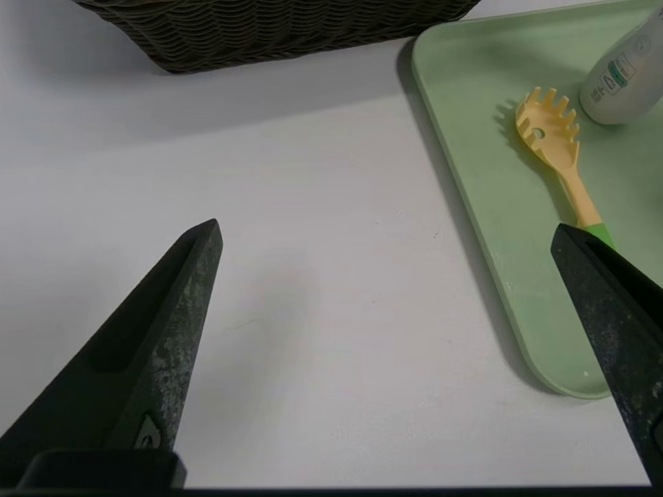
Q1. From the camera, how far is the bottle at <642, 63> in cm?
A1. 25.8

Q2. What is the direct line distance between the spoon at <556, 152> and the bottle at <642, 63> in cm?
A2. 6.8

Q3. Of the spoon at <556, 152> and the spot at pixel <467, 444>, which has the smaller depth?
A3. spot at pixel <467, 444>

Q4. whats closer to the camera the spot at pixel <656, 134> or the spot at pixel <448, 435>
A4. spot at pixel <448, 435>

Q5. distance from camera to the spot at pixel <88, 295> in cm?
A5. 25.3

Q6. Camera-to-spot at pixel <574, 182> range in cm?
A6. 27.7

